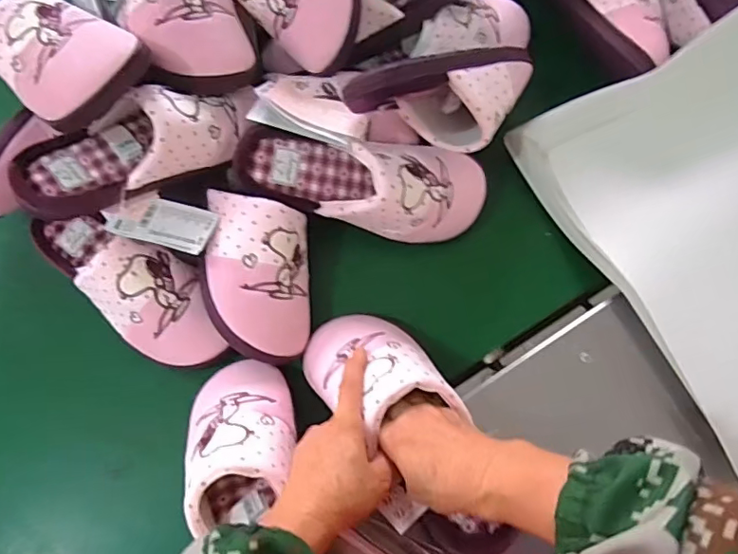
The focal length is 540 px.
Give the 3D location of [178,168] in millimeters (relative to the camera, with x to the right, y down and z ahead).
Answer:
(-169, -97, 481)

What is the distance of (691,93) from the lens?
0.54 meters

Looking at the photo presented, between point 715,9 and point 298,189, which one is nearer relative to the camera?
point 298,189

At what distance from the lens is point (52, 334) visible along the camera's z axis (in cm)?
55.9

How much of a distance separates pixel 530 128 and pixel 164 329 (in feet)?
1.37

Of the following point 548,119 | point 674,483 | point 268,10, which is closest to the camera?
point 674,483

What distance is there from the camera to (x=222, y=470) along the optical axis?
403 mm

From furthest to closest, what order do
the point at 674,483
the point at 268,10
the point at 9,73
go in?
the point at 268,10 → the point at 9,73 → the point at 674,483

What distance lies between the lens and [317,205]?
1.714 feet

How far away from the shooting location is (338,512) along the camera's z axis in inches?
14.01

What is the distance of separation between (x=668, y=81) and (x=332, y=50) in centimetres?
33.3

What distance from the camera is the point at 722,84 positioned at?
0.54m

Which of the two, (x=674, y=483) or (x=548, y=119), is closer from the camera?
(x=674, y=483)

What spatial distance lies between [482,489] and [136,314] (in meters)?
0.34

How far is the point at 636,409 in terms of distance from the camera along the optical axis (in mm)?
480

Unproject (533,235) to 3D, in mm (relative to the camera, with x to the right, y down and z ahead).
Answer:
(174, -44, 572)

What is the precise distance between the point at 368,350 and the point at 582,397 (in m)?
0.20

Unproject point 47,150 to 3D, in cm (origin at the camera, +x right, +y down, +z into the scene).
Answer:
(-27.5, -10.8, 46.2)

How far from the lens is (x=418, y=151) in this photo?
20.21 inches

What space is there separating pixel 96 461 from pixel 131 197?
258 millimetres

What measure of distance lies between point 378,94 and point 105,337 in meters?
0.37

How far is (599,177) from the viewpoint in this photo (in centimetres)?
55.9

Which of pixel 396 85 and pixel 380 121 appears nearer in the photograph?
pixel 396 85
